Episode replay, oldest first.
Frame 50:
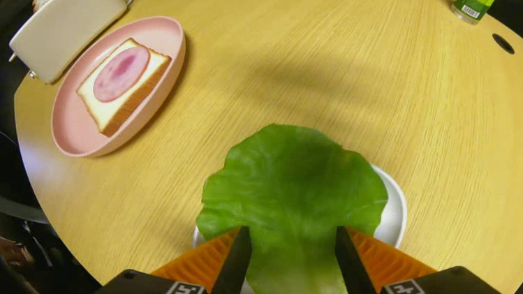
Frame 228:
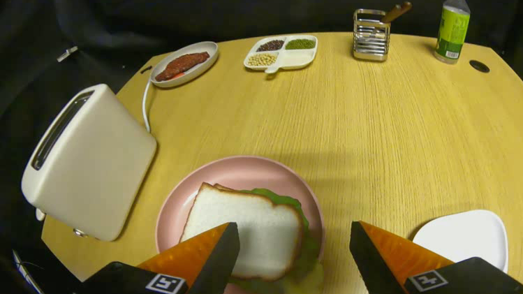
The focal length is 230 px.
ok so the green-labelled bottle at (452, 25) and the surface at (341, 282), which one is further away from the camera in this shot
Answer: green-labelled bottle at (452, 25)
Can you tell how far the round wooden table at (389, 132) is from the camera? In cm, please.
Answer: 28.7
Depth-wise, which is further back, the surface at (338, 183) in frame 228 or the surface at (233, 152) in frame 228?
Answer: surface at (233, 152) in frame 228
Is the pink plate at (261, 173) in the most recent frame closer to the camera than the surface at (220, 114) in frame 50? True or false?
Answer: false
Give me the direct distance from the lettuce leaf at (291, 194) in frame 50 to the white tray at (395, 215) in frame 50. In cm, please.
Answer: 8.4
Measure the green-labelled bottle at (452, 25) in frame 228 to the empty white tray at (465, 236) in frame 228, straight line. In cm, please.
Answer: 43.6
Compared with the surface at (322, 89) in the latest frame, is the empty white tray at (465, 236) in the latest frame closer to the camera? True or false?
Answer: true
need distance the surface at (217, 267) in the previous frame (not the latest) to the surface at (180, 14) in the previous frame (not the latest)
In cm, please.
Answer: 38.1
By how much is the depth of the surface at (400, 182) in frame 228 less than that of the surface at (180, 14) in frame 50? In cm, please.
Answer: 5.3
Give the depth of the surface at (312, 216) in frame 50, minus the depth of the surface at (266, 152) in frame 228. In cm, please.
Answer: -18.1
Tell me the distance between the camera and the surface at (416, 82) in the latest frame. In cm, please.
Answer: 32.8
